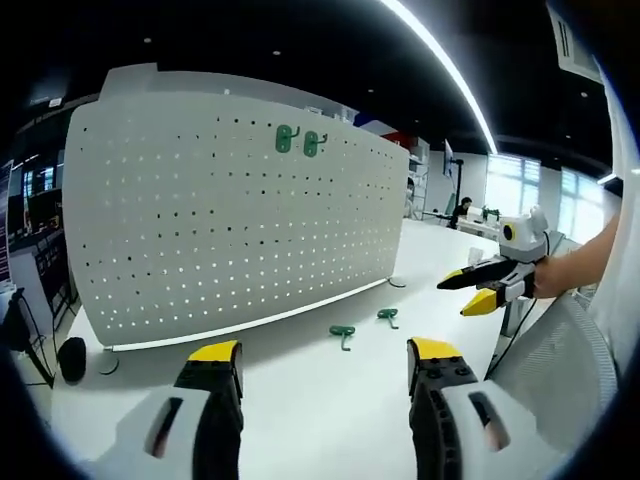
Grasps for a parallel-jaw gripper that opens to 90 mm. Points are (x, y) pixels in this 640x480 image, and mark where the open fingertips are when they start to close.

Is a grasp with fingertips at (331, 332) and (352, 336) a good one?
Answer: No

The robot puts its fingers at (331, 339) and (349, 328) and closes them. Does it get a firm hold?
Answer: Yes

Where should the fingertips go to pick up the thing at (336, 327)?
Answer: [[322, 331], [359, 336]]

